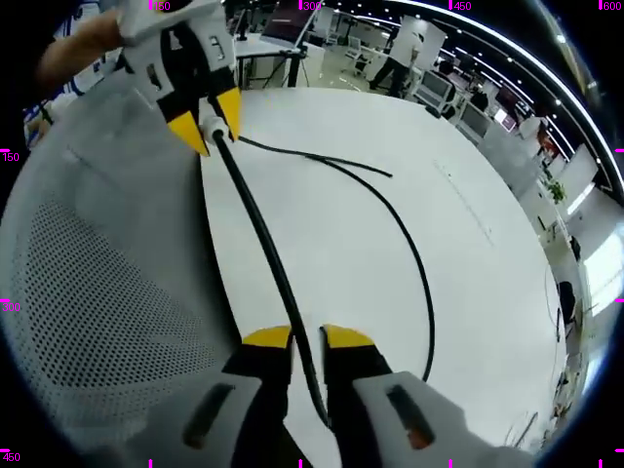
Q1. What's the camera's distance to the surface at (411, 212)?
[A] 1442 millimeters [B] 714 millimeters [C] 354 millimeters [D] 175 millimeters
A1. [C] 354 millimeters

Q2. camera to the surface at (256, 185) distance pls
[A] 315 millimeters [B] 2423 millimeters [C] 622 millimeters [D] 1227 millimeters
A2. [A] 315 millimeters

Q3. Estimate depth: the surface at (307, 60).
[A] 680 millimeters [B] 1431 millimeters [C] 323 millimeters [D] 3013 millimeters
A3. [B] 1431 millimeters

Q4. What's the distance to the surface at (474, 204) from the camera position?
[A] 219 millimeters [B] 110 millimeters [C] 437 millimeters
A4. [C] 437 millimeters

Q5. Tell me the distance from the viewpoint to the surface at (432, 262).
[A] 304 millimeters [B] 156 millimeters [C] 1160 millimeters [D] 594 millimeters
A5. [A] 304 millimeters

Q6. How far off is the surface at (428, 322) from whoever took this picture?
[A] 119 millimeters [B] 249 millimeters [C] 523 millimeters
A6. [B] 249 millimeters

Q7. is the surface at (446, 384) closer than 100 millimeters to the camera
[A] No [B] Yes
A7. [A] No

